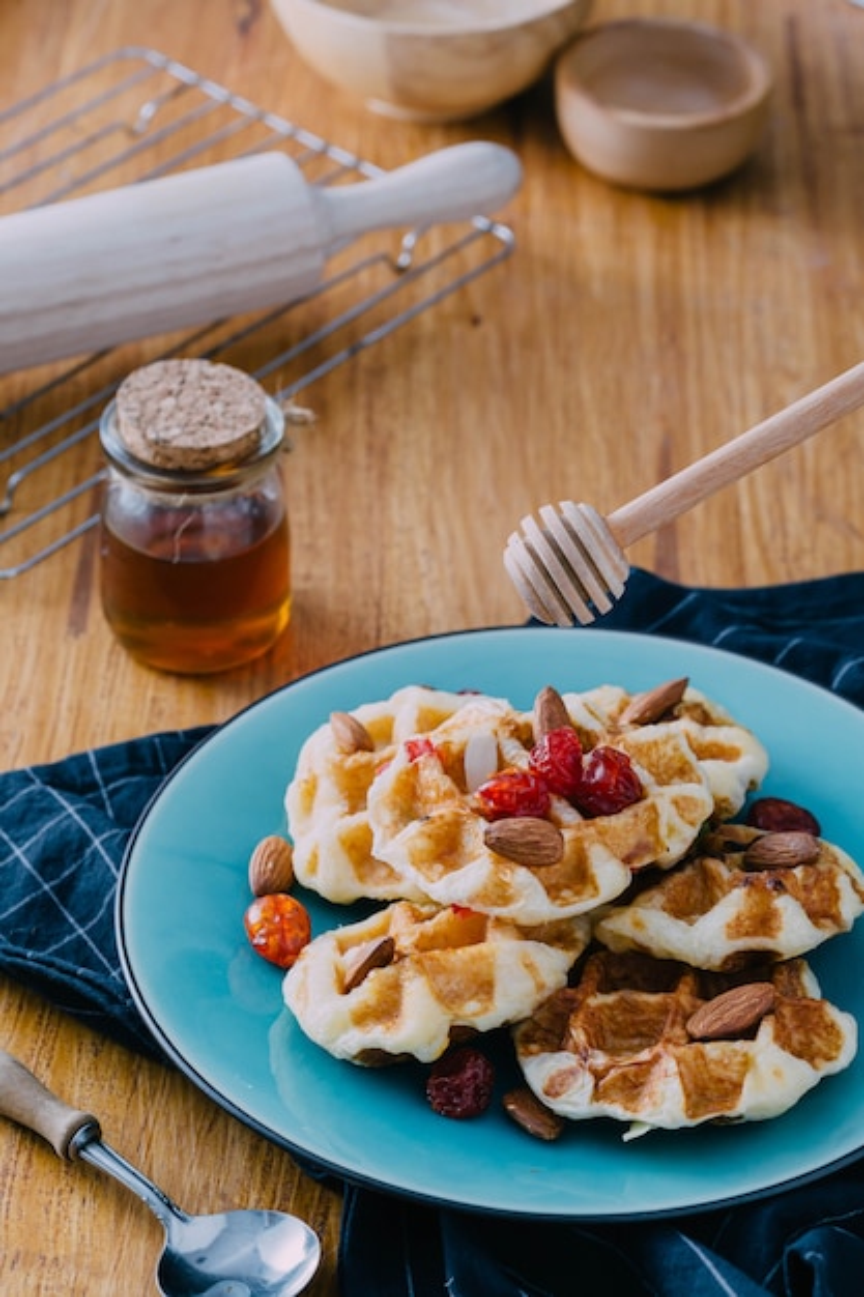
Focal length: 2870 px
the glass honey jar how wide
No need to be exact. The glass honey jar: about 6cm.
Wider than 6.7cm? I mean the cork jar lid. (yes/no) no
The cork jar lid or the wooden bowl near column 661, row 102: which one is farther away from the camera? The wooden bowl is the more distant one.
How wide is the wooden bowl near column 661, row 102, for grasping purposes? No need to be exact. Maybe 8cm.
